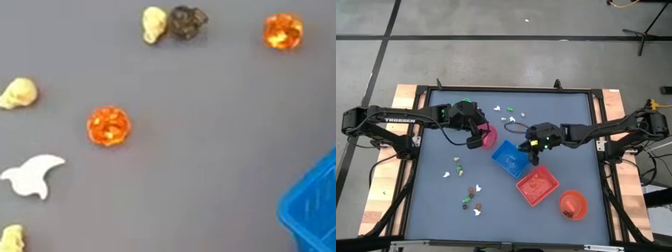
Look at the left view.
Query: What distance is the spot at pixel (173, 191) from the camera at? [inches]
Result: Somewhere near 11.6 in.
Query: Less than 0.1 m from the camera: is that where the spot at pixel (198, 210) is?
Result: No.
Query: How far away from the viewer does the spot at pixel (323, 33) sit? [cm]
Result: Depth: 35.4 cm.
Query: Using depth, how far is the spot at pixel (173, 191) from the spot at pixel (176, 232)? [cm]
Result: They're about 2.4 cm apart.
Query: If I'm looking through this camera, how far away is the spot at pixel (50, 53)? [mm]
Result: The spot at pixel (50, 53) sits about 361 mm away.
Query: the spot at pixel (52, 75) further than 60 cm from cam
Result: No.
